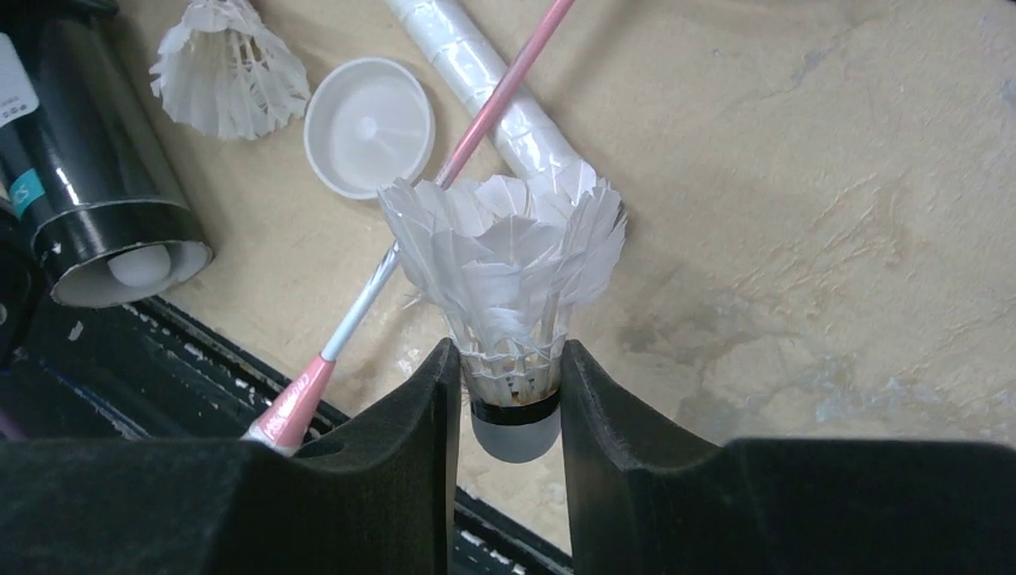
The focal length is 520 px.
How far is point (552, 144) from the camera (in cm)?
21.0
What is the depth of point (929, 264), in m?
0.197
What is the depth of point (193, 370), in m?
0.286
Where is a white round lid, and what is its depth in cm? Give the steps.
Pixel: (368, 126)
Opposite edges: (307, 153), (427, 100)
Span in the image = √((427 - 307)² + (153 - 100)²) = 131 px
Real span ≈ 6.5 cm
Depth = focal length × real span / span in the image = 520 × 6.5 / 131 = 25.8 cm
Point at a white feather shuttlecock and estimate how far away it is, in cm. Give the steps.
Pixel: (230, 84)
Opposite edges: (175, 122), (273, 34)
Span in the image = √((273 - 175)² + (122 - 34)²) = 132 px
Real span ≈ 6.3 cm
Depth = focal length × real span / span in the image = 520 × 6.3 / 132 = 24.8 cm
